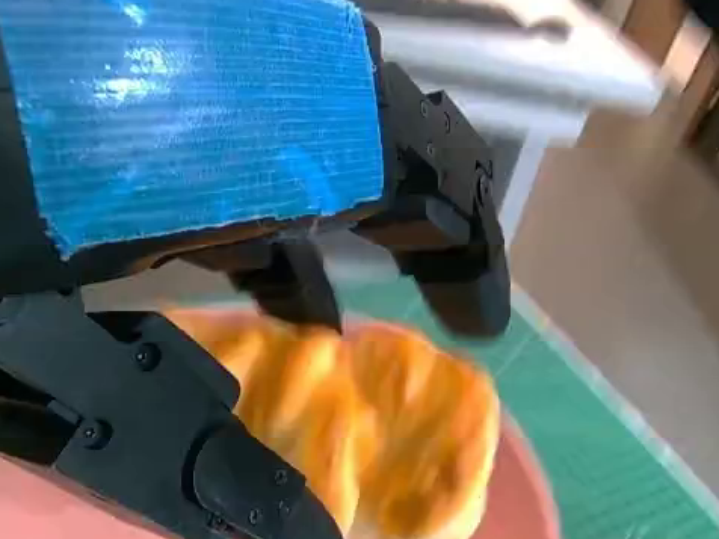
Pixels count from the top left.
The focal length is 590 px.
Ranking the point at (689, 159) and the point at (192, 65) by depth, the farther comes out as the point at (689, 159).
Taking depth into account, the point at (91, 68) and the point at (689, 159) are 131 inches apart.
The depth at the point at (716, 298) is 76 inches.
In this photo, of the point at (91, 68) and the point at (629, 73), the one closer to the camera is the point at (91, 68).
